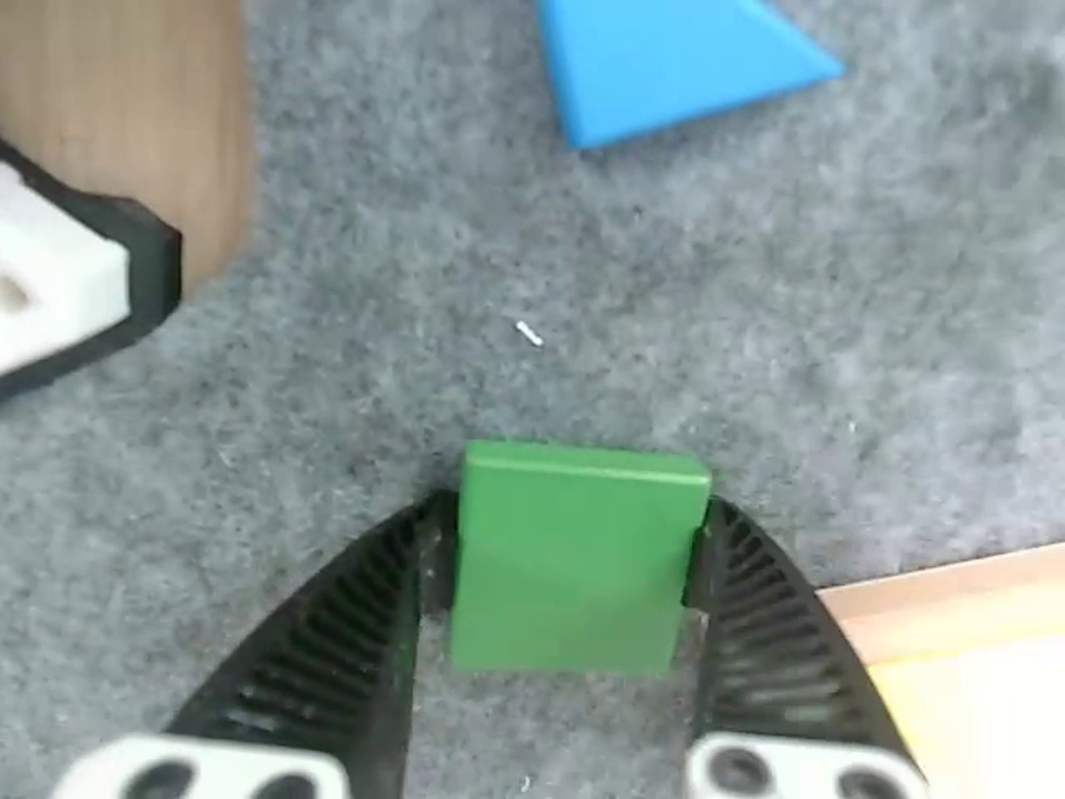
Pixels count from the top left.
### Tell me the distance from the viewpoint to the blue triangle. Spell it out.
four inches

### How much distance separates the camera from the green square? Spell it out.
five inches

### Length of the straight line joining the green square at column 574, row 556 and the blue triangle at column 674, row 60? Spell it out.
three inches

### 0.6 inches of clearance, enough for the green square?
no

